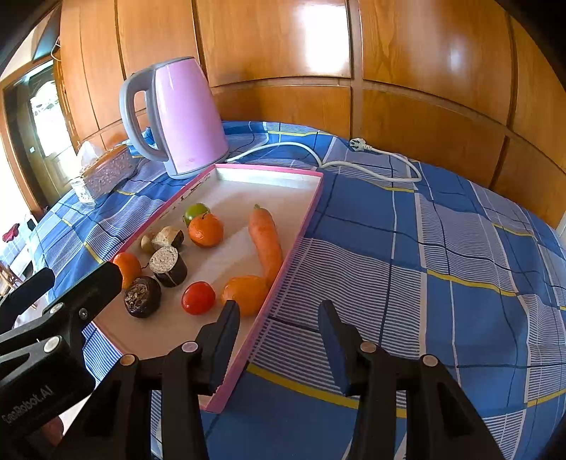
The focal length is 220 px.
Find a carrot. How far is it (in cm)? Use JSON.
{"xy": [262, 229], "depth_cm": 21.7}
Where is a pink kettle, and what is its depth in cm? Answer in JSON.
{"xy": [185, 123], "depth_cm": 31.7}
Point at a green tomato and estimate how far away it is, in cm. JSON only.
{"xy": [195, 210], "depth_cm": 24.3}
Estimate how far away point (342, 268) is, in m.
0.213
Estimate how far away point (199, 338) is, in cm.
8.3
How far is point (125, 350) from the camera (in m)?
0.149
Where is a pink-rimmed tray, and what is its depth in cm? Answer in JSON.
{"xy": [230, 189], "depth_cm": 32.7}
